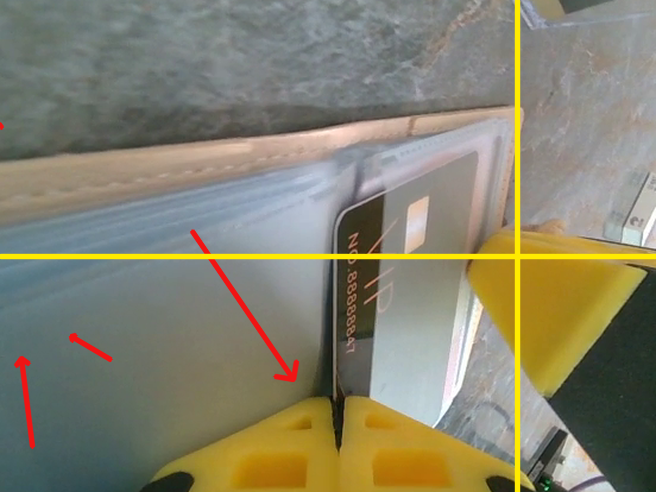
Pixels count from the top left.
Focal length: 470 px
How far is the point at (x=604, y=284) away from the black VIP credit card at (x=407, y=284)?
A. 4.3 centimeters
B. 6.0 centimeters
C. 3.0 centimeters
A
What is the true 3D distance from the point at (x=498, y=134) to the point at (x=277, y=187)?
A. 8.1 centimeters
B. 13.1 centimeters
A
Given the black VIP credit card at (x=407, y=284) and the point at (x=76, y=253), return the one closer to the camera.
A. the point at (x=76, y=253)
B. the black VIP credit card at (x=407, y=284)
A
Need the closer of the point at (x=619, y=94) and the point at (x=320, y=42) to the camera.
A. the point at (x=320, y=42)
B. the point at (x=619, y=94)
A
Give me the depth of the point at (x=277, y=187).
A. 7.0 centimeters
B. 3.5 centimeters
A
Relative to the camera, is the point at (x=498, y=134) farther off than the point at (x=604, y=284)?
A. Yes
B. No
A
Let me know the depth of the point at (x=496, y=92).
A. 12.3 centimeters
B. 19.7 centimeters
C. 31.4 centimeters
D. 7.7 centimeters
A
